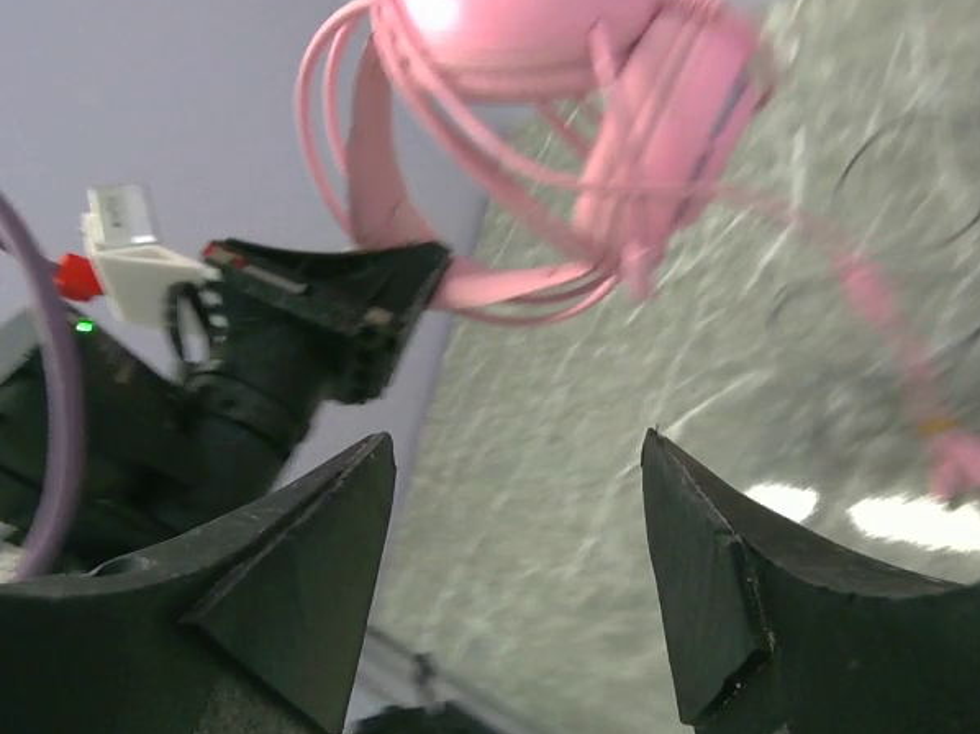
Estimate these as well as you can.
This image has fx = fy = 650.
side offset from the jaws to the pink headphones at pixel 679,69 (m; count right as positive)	+0.053
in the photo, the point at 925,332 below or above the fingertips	above
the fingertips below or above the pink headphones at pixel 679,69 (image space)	below
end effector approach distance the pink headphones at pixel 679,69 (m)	0.138
